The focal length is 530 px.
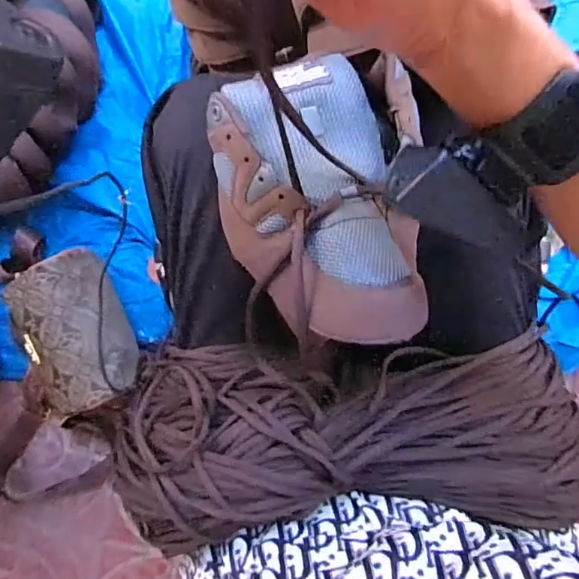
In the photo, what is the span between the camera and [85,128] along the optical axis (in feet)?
2.649

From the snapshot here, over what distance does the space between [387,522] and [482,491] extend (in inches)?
3.07

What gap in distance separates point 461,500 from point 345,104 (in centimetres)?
28.7

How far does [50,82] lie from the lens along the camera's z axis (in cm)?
71.6

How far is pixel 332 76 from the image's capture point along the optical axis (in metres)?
0.330

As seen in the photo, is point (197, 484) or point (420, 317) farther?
point (197, 484)

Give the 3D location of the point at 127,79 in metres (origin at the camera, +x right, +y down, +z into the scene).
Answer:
(-0.246, -0.318, 0.813)

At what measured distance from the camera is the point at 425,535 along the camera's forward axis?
0.302 meters

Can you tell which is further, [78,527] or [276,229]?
[78,527]

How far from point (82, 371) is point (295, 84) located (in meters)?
0.527

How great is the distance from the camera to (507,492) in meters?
0.385

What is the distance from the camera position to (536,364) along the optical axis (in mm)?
419

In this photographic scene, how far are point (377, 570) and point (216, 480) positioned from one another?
0.417 feet

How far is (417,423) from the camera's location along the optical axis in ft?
1.245

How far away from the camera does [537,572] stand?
0.250 metres

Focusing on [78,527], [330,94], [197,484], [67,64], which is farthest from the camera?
[78,527]

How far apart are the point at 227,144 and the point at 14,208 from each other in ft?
1.877

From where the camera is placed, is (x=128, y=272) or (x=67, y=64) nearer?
(x=67, y=64)

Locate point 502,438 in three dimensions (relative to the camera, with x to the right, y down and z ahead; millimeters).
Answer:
(159, 112, 390)

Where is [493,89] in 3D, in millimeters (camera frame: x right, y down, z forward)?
(79, -78, 205)

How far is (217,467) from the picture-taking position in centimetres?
36.2

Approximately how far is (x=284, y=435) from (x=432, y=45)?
0.863 feet

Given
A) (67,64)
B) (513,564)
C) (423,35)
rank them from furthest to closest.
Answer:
(67,64) > (513,564) > (423,35)
